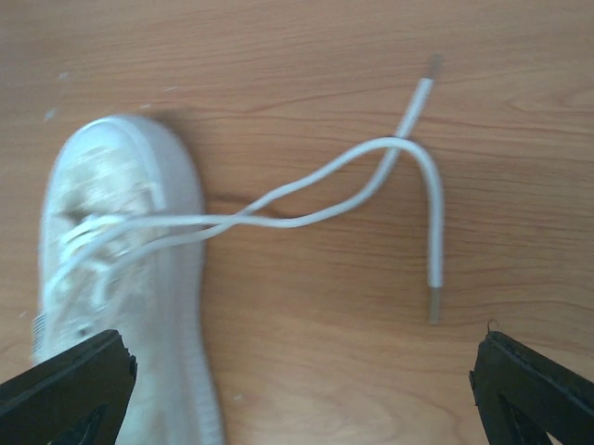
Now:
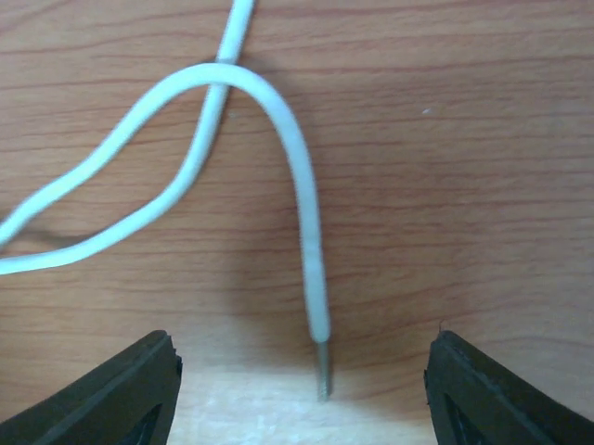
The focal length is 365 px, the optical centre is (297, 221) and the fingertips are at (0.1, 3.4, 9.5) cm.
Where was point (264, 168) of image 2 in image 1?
[411, 193]
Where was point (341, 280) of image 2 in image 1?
[449, 257]
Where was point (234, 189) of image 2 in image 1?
[392, 202]
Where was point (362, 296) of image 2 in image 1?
[461, 266]
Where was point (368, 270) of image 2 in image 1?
[466, 253]
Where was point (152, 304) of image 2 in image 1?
[333, 258]
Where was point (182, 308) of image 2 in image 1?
[351, 262]
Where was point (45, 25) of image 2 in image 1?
[295, 107]
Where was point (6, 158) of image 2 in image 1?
[258, 169]
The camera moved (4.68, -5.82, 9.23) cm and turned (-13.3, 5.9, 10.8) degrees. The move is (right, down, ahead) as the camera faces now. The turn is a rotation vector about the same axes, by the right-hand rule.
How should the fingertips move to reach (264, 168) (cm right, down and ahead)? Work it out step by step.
In image 1: (411, 193)
Lens distortion: small
With the camera's turn undone = (411, 193) rotated by (13.3, -5.9, -10.8) degrees = (360, 89)
Shift in x = 360 − 264 = 96 px
Pixels from centre = 360 − 297 = 63 px
Depth = (focal length × move right − pixels from centre × move ahead) ÷ shift = (365 × 4.68 − 63 × 9.23) ÷ 96 = (1708.2 − 581.49) ÷ 96 = 1126.71 ÷ 96 = 11.7 cm
Right of the camera = (x − centre x) × depth ÷ focal length = (264 − 297) × 11.7 ÷ 365 = -1.1 cm
Down from the camera = (y − centre y) × depth ÷ focal length = (168 − 221) × 11.7 ÷ 365 = -1.7 cm
From the fingertips = (right, down, depth) − fingertips = (-1.1, -1.7, 11.7) − (0.1, 3.4, 9.5) = (-1.2, -5.1, 2.2) cm
Between the fingers? no
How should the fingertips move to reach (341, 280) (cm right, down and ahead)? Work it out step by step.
In image 1: (449, 257)
Lens distortion: small
With the camera's turn undone = (449, 257) rotated by (13.3, -5.9, -10.8) degrees = (404, 147)
Shift in y = 147 − 280 = -133 px
Pixels from centre = 147 − 221 = -74 px
Depth = (focal length × move down − pixels from centre × move ahead) ÷ shift = (365 × (-5.82) − (-74) × 9.23) ÷ (-133) = (-2124.3 − (-683.02)) ÷ (-133) = -1441.28 ÷ (-133) = 10.8 cm
Right of the camera = (x − centre x) × depth ÷ focal length = (341 − 297) × 10.8 ÷ 365 = 1.3 cm
Down from the camera = (y − centre y) × depth ÷ focal length = (280 − 221) × 10.8 ÷ 365 = 1.7 cm
From the fingertips = (right, down, depth) − fingertips = (1.3, 1.7, 10.8) − (0.1, 3.4, 9.5) = (1.2, -1.7, 1.3) cm
Between the fingers? no
